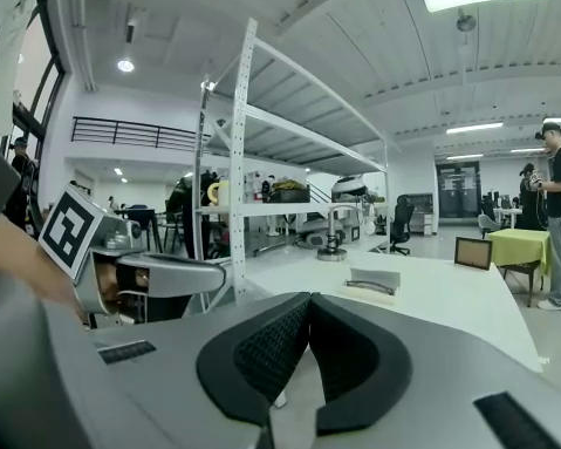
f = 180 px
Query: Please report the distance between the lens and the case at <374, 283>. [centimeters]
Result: 44.7 centimeters.
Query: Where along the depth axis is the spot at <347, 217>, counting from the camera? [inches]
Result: 63.9 inches.
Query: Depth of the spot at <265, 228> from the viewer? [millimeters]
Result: 4767 millimeters.
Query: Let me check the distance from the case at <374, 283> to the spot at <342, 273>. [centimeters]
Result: 18.0 centimeters.
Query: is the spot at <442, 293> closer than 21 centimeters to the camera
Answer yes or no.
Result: No.
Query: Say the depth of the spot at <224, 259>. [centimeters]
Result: 112.7 centimeters.
